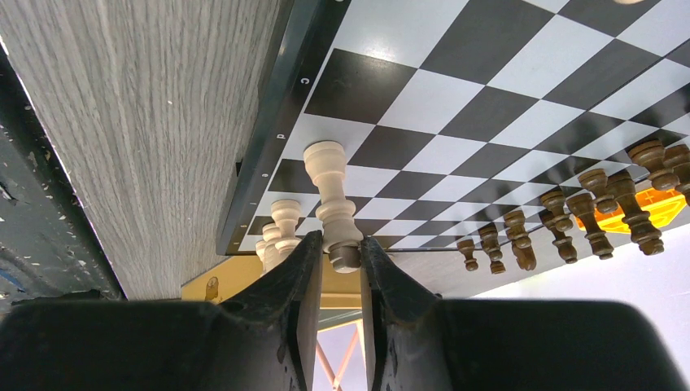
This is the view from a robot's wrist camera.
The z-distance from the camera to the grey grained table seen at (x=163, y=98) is 14 cm.
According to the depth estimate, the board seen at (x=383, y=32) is 11 cm from the camera.
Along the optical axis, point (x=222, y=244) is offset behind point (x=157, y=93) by 11 cm.
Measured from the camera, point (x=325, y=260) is 32 cm away.
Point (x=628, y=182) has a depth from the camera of 24 cm.
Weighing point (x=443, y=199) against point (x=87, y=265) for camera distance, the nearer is point (x=443, y=199).
